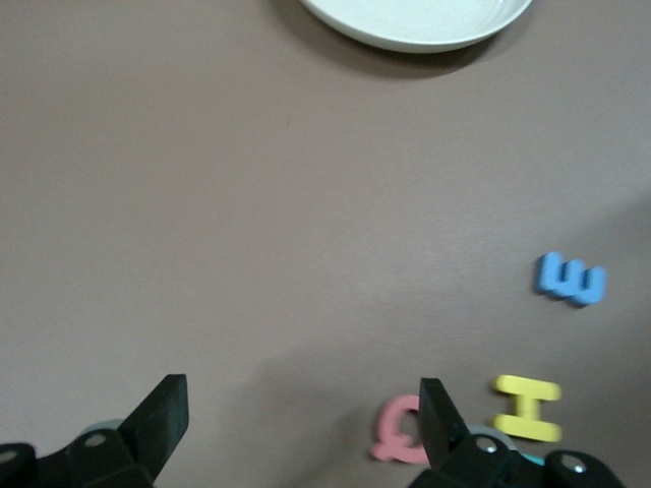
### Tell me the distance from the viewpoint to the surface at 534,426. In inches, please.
Depth: 7.9 in.

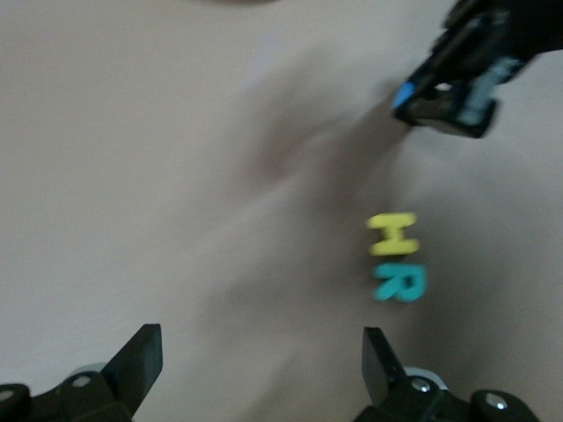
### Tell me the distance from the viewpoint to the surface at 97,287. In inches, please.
Depth: 8.8 in.

